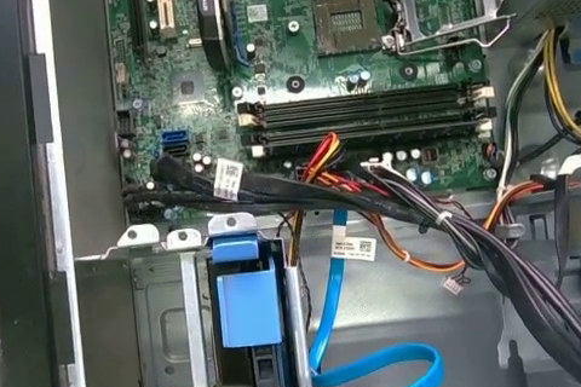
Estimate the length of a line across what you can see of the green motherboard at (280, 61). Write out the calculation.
Physical span ≈ 24.6 cm
Endpoints: (113, 61), (483, 61)
Span in pixels = 483 - 113 = 370 px
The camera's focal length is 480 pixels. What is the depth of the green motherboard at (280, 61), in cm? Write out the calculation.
Distance = focal length × physical span / span in pixels = 480 × 24.6 / 370 = 31.9 cm
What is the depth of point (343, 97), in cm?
30.8
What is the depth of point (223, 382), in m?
0.18
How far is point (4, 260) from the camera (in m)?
0.16
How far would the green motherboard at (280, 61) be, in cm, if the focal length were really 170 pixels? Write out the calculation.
Distance = focal length × physical span / span in pixels = 170 × 24.6 / 370 = 11.3 cm
